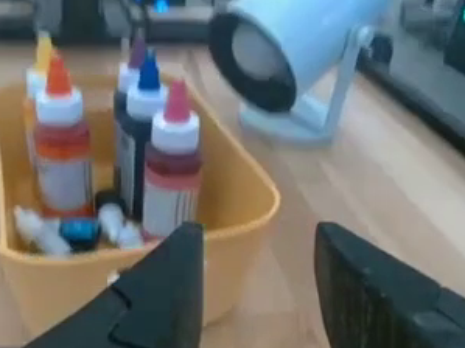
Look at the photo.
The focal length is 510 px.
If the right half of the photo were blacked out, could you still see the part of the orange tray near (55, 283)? Yes
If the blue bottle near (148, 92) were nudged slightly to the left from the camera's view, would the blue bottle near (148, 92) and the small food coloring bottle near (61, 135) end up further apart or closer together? Closer together
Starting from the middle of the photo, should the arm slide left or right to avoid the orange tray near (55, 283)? Right
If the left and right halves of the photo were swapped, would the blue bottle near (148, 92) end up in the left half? No
